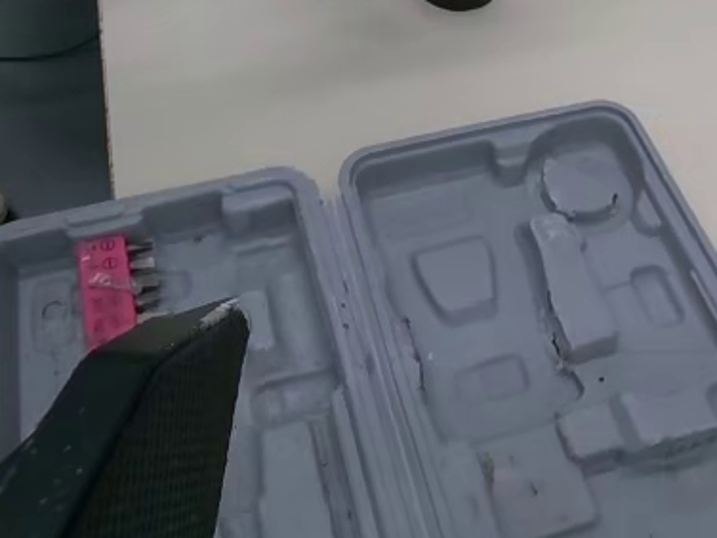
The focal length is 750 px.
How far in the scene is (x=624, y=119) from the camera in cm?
28.0

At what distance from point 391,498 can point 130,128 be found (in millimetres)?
194

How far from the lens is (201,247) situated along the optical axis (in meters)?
0.276

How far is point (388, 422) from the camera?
0.225 metres

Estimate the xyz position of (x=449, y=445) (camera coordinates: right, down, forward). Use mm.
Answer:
(28, 54, 226)

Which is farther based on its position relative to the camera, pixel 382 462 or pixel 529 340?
pixel 529 340

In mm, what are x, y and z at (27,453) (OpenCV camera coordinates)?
(-27, 15, 65)

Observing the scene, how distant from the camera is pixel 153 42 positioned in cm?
34.8

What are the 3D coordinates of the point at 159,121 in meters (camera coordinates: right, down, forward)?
(-0.082, -0.061, 0.321)

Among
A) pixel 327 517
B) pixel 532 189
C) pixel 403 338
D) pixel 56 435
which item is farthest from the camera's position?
pixel 532 189

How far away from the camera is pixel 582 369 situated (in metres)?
0.239

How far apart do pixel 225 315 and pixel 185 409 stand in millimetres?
21

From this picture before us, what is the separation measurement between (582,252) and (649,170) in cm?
4.5

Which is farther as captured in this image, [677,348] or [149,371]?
[677,348]

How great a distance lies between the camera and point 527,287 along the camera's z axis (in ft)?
0.845

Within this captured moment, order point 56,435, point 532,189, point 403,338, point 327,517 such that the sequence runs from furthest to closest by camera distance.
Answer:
point 532,189 > point 403,338 > point 327,517 > point 56,435

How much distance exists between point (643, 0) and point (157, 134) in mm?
234

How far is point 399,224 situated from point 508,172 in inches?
1.83

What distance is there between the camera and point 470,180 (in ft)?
0.931

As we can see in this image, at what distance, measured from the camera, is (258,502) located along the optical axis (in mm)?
222

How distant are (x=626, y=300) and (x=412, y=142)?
97mm

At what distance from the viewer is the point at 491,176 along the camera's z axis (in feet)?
0.931

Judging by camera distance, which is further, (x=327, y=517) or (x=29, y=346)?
(x=29, y=346)
